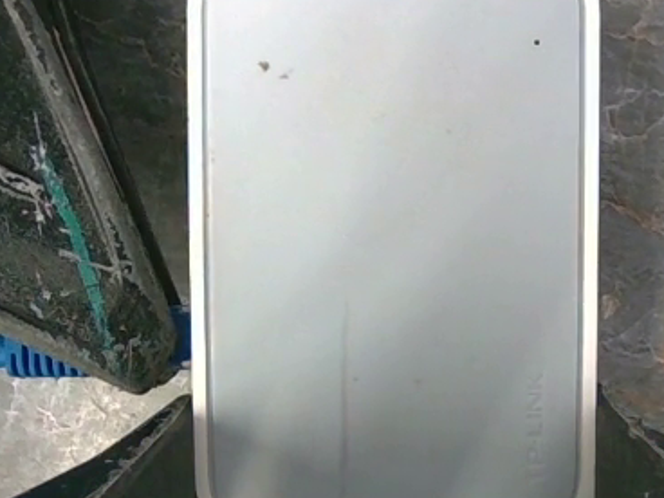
point column 183, row 27 depth (from camera):
0.188 m
distance camera to point column 107, row 295:
0.135 m
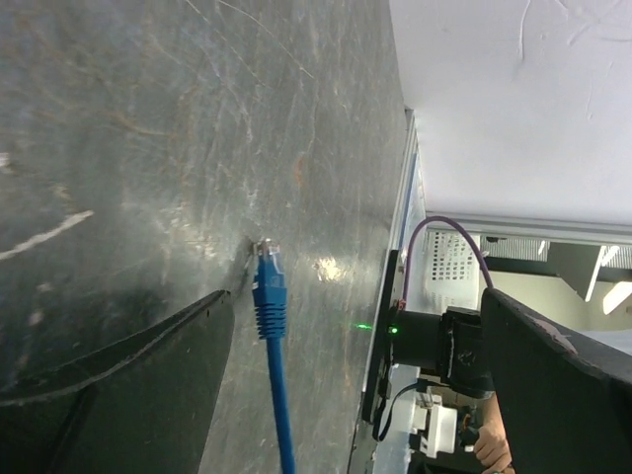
point column 318, row 225 depth (from camera):
0.274 m
distance camera to point column 153, row 320:
0.141 m
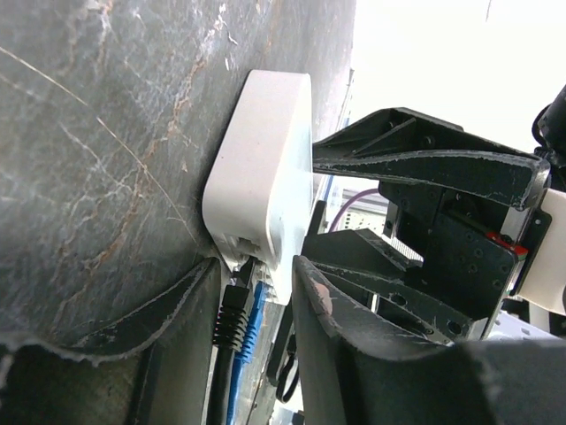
point column 58, row 290 depth (from camera):
0.071 m
distance camera to point column 59, row 251:
0.070 m
